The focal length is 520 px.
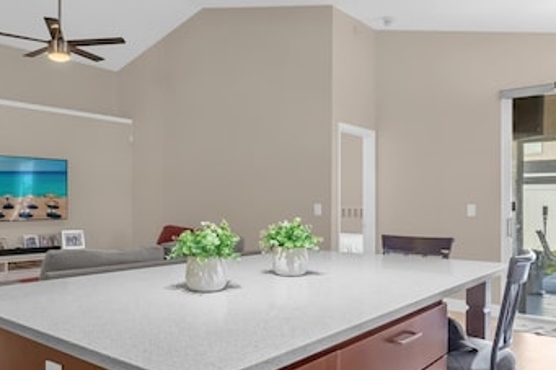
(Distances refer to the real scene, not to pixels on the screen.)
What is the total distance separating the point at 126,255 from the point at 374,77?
451 cm

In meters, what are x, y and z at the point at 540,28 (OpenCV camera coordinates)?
(2.50, -1.50, 5.37)

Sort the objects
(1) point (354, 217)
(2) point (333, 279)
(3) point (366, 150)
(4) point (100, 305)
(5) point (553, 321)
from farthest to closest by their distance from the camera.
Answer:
(1) point (354, 217)
(3) point (366, 150)
(5) point (553, 321)
(2) point (333, 279)
(4) point (100, 305)

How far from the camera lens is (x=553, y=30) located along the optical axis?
537 cm

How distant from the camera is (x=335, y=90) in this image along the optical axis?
564 cm

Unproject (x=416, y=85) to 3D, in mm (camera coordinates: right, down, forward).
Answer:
(1539, -1115, 6142)

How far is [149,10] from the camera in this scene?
6.56 meters

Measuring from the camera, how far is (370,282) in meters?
2.00

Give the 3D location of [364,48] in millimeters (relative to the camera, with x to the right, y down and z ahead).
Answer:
(962, -1557, 6169)

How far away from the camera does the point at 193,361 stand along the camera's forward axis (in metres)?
1.01

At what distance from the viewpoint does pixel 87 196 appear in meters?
7.20

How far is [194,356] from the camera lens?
3.41 feet

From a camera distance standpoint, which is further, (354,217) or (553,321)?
(354,217)

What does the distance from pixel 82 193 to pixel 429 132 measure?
462cm

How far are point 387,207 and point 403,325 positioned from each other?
4659 millimetres

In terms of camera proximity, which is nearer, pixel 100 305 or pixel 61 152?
pixel 100 305

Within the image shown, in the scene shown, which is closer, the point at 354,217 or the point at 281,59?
the point at 281,59

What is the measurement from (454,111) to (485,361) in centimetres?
424

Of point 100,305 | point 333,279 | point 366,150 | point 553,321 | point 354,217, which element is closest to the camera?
point 100,305

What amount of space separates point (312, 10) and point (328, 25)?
0.89 ft

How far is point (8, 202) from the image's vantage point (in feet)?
20.5

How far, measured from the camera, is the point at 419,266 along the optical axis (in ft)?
8.31

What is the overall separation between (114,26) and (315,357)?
638cm
